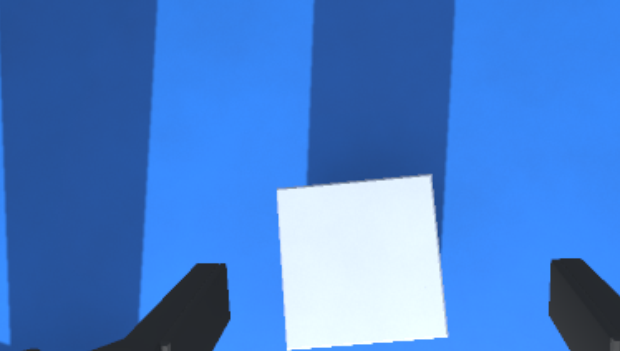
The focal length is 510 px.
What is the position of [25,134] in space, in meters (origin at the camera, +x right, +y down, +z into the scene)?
(-0.118, -0.019, 0.234)

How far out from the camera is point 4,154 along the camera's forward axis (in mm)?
236

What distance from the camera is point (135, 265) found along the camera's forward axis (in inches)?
8.75

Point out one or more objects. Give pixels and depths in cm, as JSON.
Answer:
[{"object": "block", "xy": [360, 262], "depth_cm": 15.6}]

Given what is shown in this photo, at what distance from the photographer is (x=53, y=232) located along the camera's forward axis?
23.0 centimetres

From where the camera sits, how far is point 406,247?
154mm

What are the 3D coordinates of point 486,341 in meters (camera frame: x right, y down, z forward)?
(0.069, 0.064, 0.194)

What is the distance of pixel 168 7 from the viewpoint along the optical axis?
225mm

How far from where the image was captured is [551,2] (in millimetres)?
193

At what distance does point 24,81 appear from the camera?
23.6 centimetres

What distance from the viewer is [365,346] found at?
203 mm
